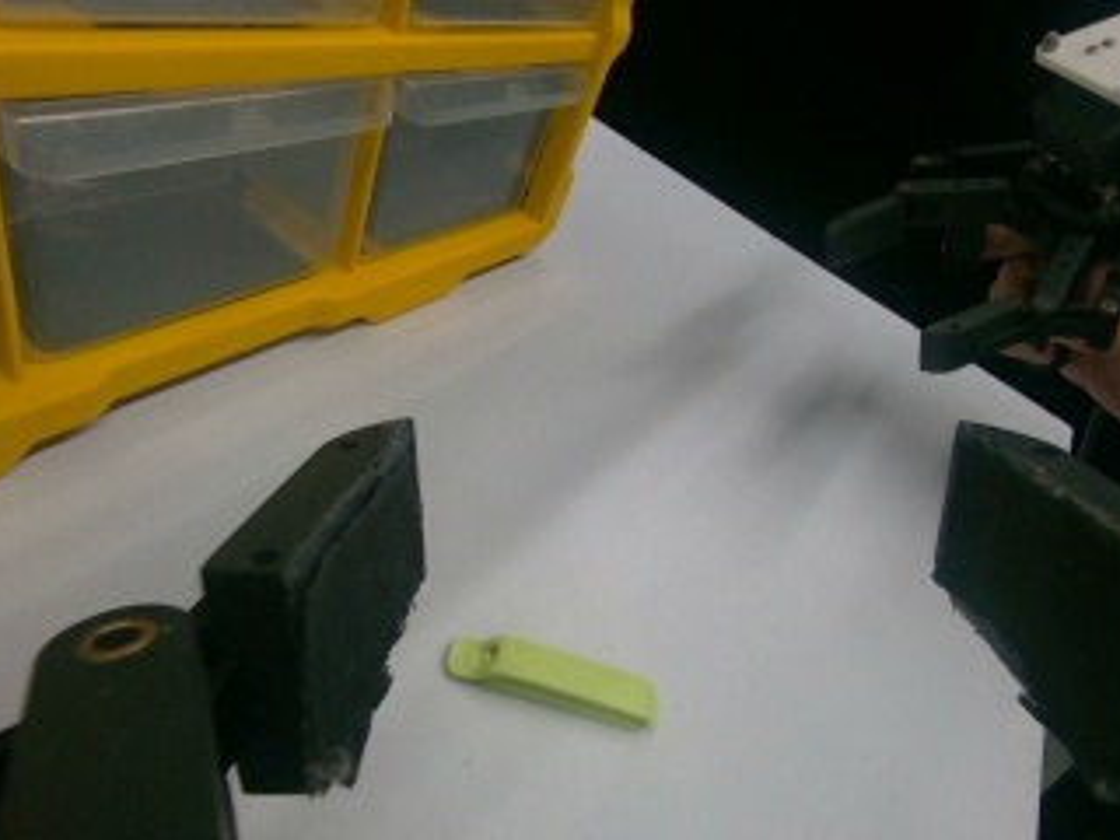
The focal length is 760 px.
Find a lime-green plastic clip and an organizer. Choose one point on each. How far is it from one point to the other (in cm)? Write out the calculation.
Lime-green plastic clip: pixel (505, 663), depth ≈ 22.7 cm
Organizer: pixel (190, 180), depth ≈ 22.6 cm
Difference across the image ≈ 17.3 cm
Depth difference = 22.7 - 22.6 = 0.1 cm
Straight-line distance = √(difference across the image² + depth difference²) = √(17.3² + 0.1²) = 17.3 cm
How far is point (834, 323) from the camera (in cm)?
50.2
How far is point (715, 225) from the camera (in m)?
0.54
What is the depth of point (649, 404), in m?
0.36
